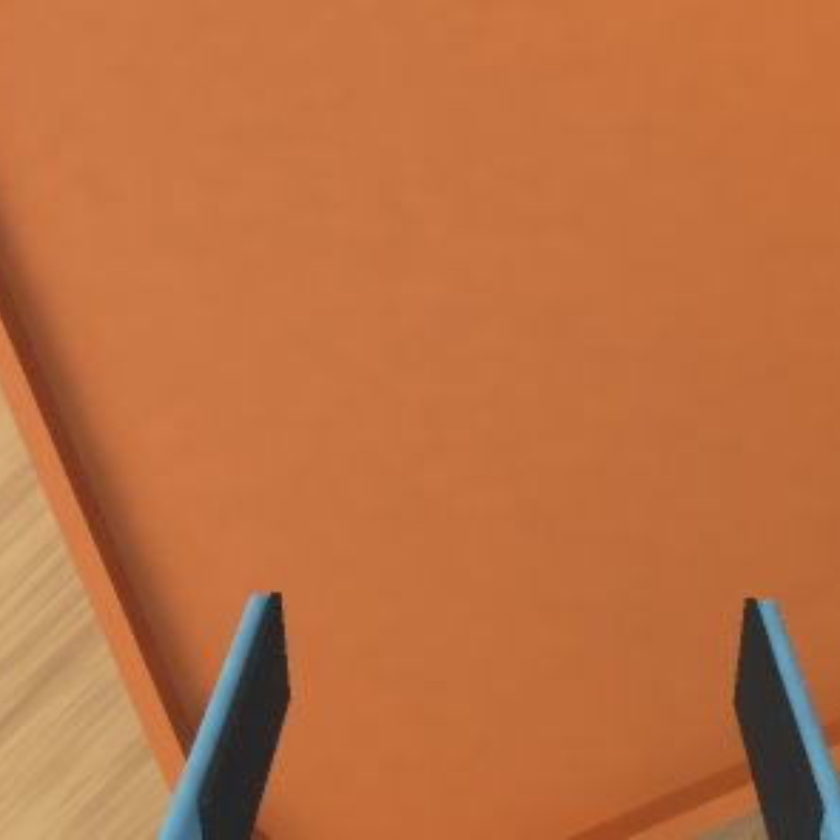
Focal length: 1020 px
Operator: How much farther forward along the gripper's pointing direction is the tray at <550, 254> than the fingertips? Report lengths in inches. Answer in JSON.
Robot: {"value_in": 3.9}
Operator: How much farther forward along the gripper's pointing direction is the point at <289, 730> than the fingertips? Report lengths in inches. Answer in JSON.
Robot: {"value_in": 2.1}
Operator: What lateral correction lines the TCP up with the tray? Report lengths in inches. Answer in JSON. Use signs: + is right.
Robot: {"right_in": 0.3}
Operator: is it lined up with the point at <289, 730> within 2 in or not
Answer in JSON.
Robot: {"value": false}
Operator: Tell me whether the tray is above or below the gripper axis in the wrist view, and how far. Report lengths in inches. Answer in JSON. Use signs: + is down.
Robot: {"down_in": -1.2}
